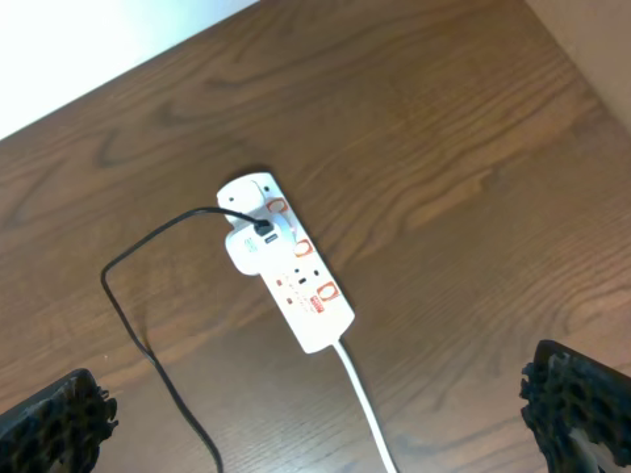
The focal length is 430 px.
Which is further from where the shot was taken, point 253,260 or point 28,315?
point 28,315

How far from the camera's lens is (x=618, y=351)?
1.510 ft

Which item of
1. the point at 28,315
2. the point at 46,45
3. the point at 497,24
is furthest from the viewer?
the point at 497,24

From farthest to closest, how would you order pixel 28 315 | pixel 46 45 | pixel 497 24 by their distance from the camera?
pixel 497 24 → pixel 28 315 → pixel 46 45

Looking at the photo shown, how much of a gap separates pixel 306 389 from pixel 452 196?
0.271 m

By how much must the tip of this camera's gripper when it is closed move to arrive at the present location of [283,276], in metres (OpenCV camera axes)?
(-0.031, 0.009, 0.362)

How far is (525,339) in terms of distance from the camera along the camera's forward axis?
465 mm

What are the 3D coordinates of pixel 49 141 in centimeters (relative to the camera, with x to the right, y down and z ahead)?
(-33.5, -12.0, 51.9)

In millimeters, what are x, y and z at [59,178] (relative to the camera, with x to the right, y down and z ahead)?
(-315, -72, 510)

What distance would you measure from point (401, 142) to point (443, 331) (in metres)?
0.221

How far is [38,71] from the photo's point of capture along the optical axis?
449mm

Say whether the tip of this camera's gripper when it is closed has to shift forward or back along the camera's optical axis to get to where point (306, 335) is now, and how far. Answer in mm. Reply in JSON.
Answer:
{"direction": "forward", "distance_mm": 353}

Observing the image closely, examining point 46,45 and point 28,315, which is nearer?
point 46,45

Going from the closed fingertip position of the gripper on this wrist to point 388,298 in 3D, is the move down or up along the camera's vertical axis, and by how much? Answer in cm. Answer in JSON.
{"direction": "down", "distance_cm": 3.5}

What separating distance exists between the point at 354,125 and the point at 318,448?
0.366 metres

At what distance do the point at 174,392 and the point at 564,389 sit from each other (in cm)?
45.3

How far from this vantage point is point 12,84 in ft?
1.458

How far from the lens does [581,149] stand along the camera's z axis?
0.497 meters

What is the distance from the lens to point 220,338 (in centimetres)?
47.3

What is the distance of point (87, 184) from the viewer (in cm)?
50.8

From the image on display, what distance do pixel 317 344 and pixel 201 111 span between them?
1.027ft

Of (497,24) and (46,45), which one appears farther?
(497,24)

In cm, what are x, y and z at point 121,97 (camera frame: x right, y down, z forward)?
(-24.5, -17.5, 52.7)

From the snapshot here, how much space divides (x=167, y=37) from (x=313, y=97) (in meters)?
0.197

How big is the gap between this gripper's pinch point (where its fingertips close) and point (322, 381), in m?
0.388

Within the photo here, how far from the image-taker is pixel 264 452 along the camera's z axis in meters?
0.451

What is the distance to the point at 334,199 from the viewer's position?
0.498 metres
